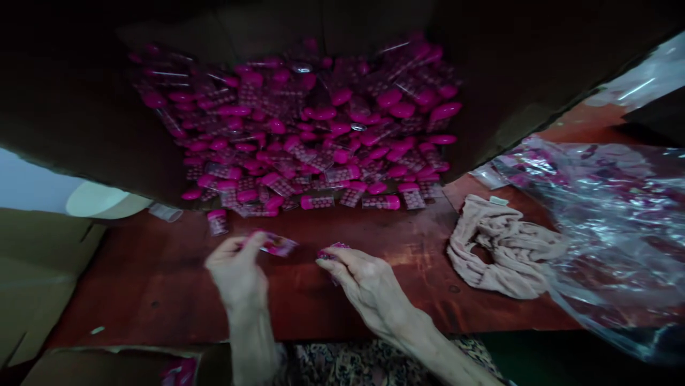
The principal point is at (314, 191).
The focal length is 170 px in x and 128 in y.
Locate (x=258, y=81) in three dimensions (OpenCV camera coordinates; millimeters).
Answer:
(-94, -246, 285)

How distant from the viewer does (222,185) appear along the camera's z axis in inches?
14.02

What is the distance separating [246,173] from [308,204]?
16.9cm

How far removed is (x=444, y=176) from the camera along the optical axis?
1.059 feet

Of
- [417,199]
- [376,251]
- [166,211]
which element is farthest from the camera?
[166,211]

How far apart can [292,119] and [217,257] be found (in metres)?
0.342

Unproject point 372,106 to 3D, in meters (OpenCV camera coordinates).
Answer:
(0.107, -0.205, 0.308)

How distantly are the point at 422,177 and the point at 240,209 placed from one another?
38.2 centimetres

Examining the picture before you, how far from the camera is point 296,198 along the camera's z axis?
0.354 meters

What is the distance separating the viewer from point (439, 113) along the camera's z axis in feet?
0.870

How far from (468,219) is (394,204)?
12.5 cm

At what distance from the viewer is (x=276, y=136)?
365mm

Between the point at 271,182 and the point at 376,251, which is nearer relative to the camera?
the point at 376,251

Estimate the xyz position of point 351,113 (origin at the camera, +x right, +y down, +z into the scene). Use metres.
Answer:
(0.064, -0.176, 0.287)

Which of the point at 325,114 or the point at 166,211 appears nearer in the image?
the point at 325,114

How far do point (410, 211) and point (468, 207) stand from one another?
0.338 ft

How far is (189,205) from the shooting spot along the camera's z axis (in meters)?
0.359

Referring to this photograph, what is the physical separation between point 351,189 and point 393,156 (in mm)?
111

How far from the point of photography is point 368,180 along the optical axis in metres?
0.357

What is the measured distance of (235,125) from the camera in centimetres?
30.9

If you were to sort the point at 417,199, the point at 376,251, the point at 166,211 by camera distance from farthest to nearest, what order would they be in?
the point at 166,211 > the point at 417,199 > the point at 376,251

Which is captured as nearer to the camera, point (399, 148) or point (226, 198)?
point (399, 148)

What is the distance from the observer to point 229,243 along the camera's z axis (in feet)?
0.716
